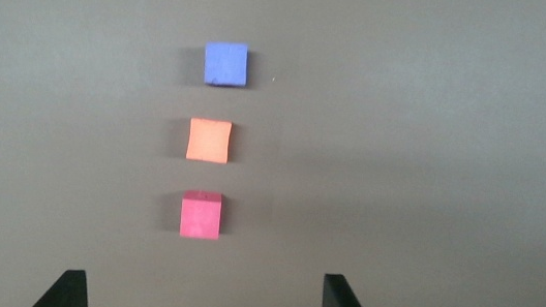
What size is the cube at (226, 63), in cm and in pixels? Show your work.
Actual size ≈ 6.2 cm
Opposite edges: (226, 42), (226, 85)
Apparent size = 85 - 42 = 43 px
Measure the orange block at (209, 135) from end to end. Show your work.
Actual size ≈ 6.0 cm
Opposite edges: (206, 160), (211, 120)
Apparent size = sqrt((211 - 206)^2 + (160 - 120)^2) = 40 px
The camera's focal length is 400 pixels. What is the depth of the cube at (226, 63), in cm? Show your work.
Depth = focal length * actual size / apparent size = 400 * 6.2 / 43 = 57.7 cm
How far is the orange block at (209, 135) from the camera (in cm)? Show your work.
Depth = focal length * actual size / apparent size = 400 * 6.0 / 40 = 60.0 cm
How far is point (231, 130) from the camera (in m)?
0.657
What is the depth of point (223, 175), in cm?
66.6
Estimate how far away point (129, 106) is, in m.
0.649
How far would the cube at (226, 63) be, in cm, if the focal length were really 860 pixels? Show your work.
Depth = focal length * actual size / apparent size = 860 * 6.2 / 43 = 124.0 cm
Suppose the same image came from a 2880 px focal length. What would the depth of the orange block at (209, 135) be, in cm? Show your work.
Depth = focal length * actual size / apparent size = 2880 * 6.0 / 40 = 432.0 cm
